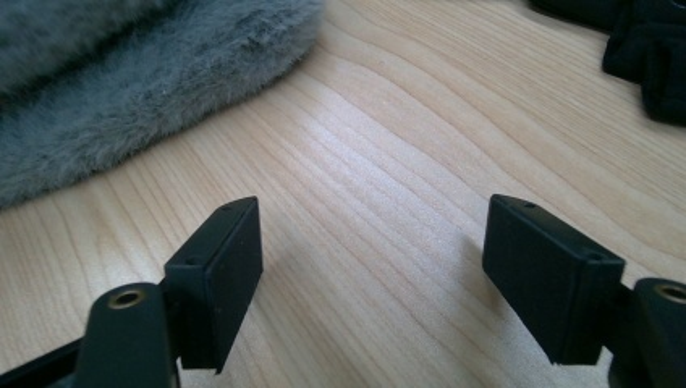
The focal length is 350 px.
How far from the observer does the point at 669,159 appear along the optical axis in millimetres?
120

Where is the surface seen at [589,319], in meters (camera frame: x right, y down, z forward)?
(0.044, 0.022, 0.062)

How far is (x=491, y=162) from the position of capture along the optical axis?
123 mm

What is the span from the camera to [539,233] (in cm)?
7.0

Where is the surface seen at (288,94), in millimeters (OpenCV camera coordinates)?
(-21, -40, 141)

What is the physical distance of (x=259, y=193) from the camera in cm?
12.0

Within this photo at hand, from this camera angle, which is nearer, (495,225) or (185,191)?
(495,225)

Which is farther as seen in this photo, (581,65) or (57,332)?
(581,65)

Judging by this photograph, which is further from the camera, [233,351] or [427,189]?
[427,189]

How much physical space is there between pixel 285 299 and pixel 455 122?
88mm

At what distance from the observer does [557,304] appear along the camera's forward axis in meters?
0.07

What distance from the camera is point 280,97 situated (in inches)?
5.52

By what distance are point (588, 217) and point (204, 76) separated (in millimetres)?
139

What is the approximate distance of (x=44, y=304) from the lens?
0.10m

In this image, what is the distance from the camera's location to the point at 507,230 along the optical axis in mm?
80

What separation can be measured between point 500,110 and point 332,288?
0.301ft

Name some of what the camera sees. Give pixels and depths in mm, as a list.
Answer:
- towel [122, 89]: 127 mm

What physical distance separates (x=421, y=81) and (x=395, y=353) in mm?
102
